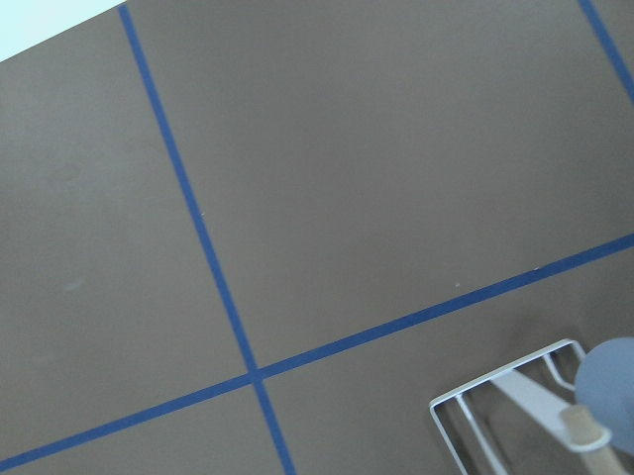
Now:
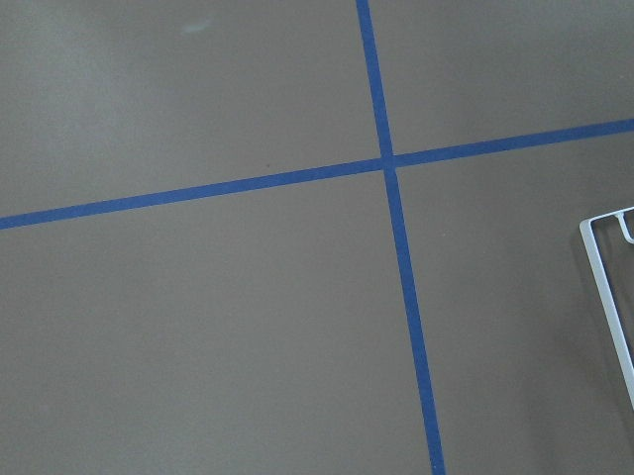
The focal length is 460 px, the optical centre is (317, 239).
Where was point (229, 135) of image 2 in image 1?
[119, 376]
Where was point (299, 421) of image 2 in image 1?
out of view
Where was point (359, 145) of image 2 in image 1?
[228, 366]
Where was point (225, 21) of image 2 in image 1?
[97, 274]
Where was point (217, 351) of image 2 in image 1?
out of view
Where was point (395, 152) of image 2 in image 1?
[260, 366]
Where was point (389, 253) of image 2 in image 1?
[272, 460]
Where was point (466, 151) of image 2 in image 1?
[319, 354]
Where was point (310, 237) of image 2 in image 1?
[203, 457]
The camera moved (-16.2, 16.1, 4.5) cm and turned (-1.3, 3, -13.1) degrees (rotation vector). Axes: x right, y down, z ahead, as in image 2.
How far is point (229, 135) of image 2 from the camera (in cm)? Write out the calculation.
Same point in image 1: (119, 376)
Lens distortion: small
Corrected for the turn = (119, 376) rotated by (1.3, -3, 13.1) degrees = (66, 316)
Shift in y = 316 − 135 = 181 px
Pixels from centre = 316 − 239 = 77 px
Depth = (focal length × move down − pixels from centre × move ahead) / shift = (460 × 16.1 − 77 × 4.5) / 181 = (7406 − 346.5) / 181 = 7059.5 / 181 = 39.0 cm
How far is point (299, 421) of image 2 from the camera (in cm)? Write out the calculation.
Same point in image 1: out of view, so can't triangulate
Depth by eye ≈ 36.2 cm
